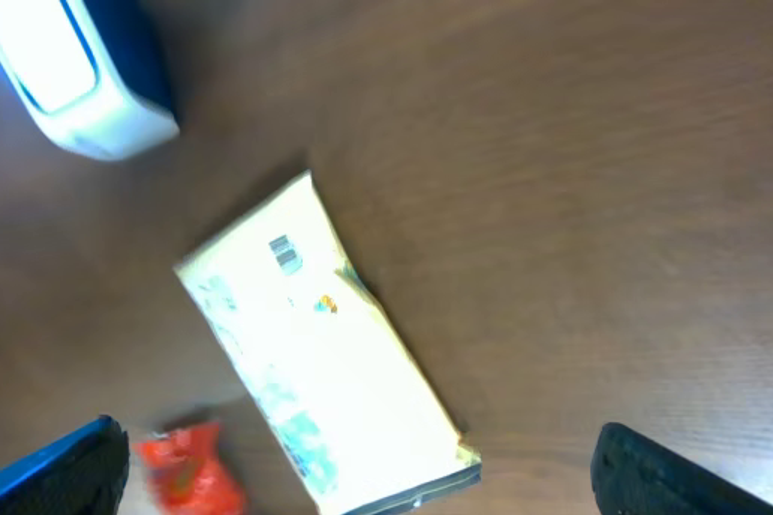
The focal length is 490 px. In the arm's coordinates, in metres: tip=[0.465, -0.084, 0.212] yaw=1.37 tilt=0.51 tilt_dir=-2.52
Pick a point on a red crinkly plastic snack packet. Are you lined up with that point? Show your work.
Red crinkly plastic snack packet: pixel (201, 499)
Going straight down, the gripper lands at: (497, 294)
Offset right in the image: about -0.217 m
Offset up in the image: about -0.173 m
Image right, in the arm's axes = (cos(yaw), sin(yaw)) = (cos(1.37), sin(1.37)) = (0.199, 0.980)
Image up, in the arm's axes = (-sin(yaw), cos(yaw)) = (-0.980, 0.199)
Move = offset right * image right + offset up * image up = -0.217 * (0.199, 0.980) + (-0.173) * (-0.980, 0.199) = (0.126, -0.247) m
New position = tip + move = (0.465, -0.084) + (0.126, -0.247) = (0.591, -0.331) m
Length of the move = sqrt(0.126^2 + (-0.247)^2) = 0.277 m
Lined up (within 0.02 m)? 0.277 >= 0.02, so no
